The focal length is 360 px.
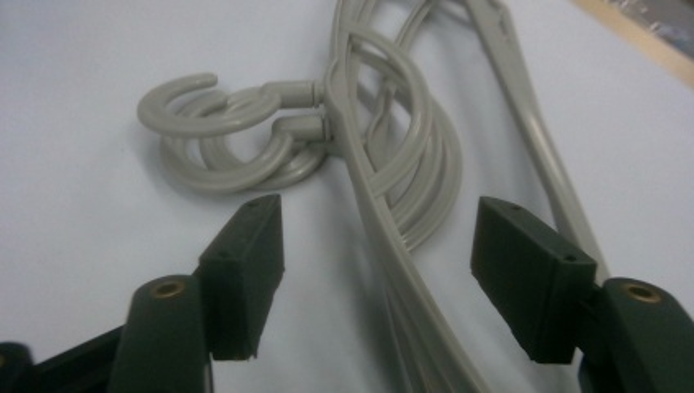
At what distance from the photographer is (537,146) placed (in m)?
0.20

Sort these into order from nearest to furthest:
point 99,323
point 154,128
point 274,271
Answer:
1. point 274,271
2. point 99,323
3. point 154,128

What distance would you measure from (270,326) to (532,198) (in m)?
0.16

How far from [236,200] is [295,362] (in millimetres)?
78

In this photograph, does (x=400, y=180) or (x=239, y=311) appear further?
(x=400, y=180)

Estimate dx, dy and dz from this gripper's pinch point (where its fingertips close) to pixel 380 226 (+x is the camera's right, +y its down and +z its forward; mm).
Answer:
(6, 7, 44)

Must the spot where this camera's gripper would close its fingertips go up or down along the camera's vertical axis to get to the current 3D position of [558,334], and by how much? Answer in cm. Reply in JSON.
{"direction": "down", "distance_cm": 2.2}

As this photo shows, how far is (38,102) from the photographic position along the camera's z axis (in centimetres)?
17.9

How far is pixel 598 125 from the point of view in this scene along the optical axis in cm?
24.4

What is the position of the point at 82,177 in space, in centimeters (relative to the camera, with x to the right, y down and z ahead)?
(-12.2, -0.9, 16.4)

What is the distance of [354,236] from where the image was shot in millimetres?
172

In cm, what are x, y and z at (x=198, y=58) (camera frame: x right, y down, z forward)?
(-8.8, -8.3, 21.2)

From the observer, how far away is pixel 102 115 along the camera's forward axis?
181 millimetres

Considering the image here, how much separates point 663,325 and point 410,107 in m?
0.18

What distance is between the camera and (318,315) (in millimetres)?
152

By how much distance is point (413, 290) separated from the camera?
0.474 feet

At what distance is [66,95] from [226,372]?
163 mm

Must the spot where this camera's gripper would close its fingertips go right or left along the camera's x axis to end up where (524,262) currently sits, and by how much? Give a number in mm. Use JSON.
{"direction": "right", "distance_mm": 31}

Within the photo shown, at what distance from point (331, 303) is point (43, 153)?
0.500ft

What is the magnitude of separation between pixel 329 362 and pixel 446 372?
1.79 inches

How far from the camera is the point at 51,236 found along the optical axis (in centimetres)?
14.9

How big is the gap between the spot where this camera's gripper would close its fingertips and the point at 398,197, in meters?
0.07

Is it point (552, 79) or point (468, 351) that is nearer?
point (468, 351)

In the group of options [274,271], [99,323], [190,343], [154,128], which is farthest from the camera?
[154,128]

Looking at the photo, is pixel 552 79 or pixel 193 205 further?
pixel 552 79

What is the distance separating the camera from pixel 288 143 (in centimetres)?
17.2

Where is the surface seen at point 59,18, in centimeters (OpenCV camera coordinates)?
(-16.8, -10.4, 20.8)
